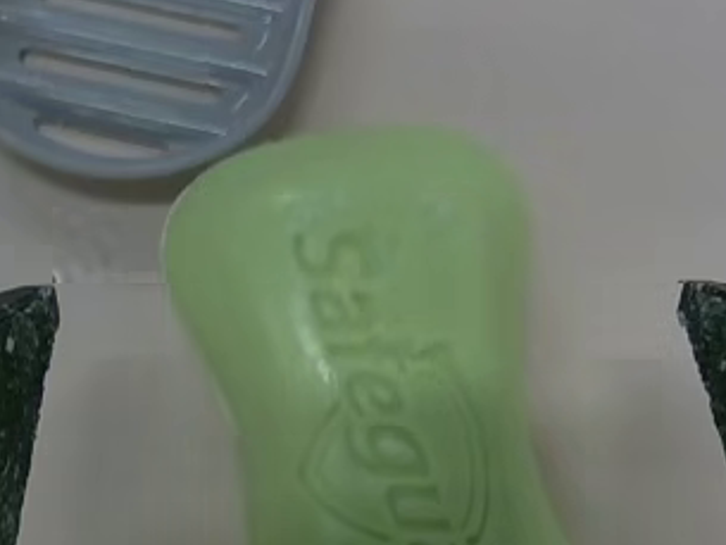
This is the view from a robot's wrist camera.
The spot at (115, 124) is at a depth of 5.3 inches.
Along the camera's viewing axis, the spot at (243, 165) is 4.6 inches out.
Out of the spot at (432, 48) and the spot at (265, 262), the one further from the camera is the spot at (432, 48).
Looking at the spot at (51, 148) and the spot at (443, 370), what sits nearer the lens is the spot at (443, 370).
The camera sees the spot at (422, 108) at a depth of 5.5 inches.
